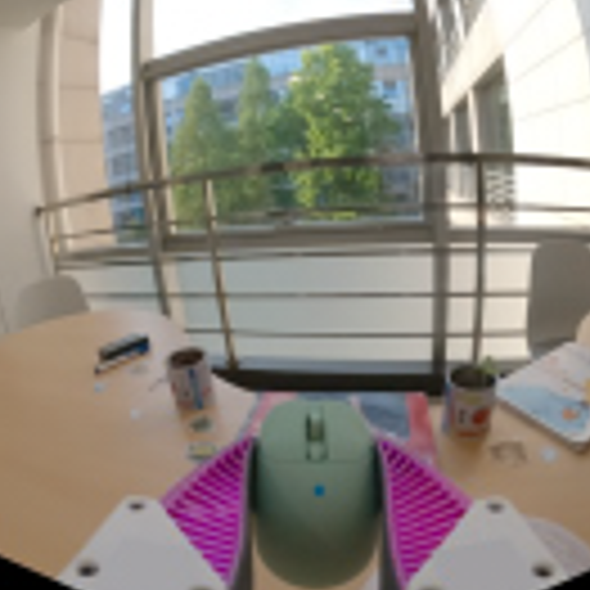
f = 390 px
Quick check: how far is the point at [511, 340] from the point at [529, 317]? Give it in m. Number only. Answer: 0.61
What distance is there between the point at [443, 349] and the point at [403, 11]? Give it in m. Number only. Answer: 1.68
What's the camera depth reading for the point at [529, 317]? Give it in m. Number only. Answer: 1.22
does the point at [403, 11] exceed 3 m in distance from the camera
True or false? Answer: false
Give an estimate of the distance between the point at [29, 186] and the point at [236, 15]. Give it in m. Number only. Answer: 1.77
